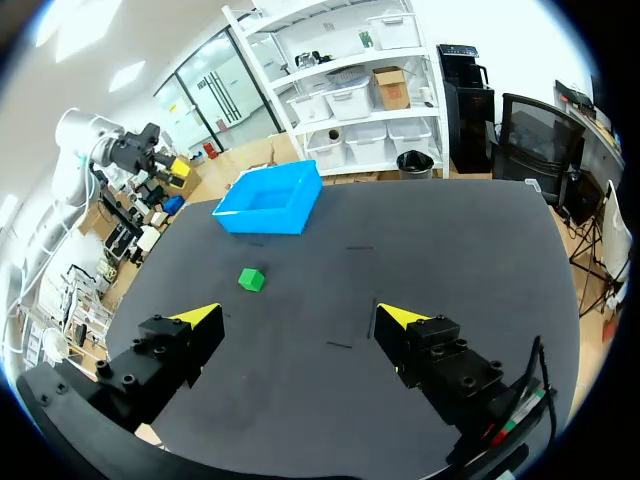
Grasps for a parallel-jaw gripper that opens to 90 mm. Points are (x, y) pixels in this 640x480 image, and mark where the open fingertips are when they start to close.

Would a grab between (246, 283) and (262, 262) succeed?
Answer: No

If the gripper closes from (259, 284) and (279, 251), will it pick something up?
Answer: No

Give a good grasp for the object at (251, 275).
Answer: [[245, 293], [261, 271]]

